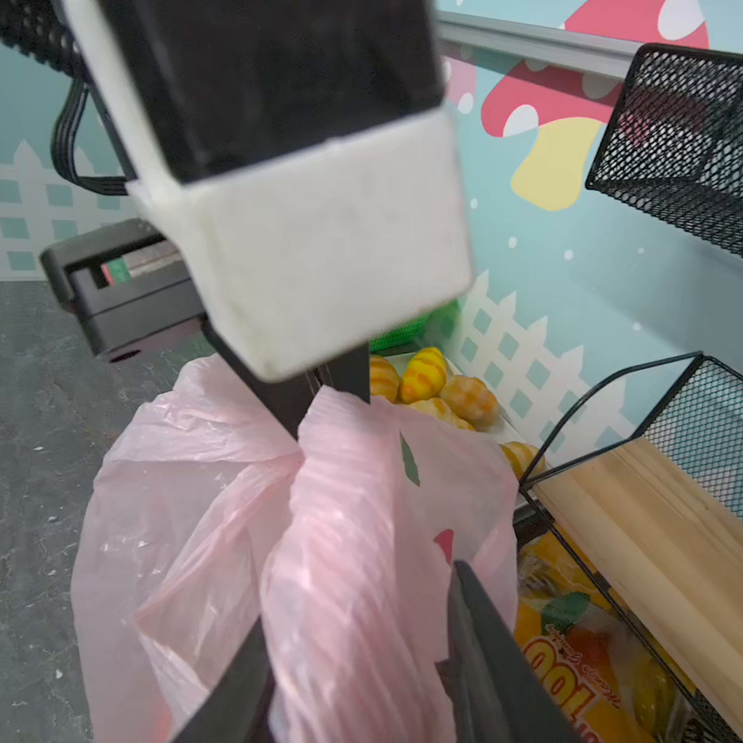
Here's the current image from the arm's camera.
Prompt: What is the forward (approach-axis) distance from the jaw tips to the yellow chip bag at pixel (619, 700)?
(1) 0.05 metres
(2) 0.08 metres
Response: (2)

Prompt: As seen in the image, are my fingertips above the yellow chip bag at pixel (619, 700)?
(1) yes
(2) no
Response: (1)

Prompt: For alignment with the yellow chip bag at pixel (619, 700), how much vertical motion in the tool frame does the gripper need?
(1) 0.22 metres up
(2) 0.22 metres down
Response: (2)

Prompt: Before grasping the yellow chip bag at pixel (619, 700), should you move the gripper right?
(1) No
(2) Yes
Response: (2)

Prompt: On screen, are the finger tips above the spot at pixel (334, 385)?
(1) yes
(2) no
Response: (2)

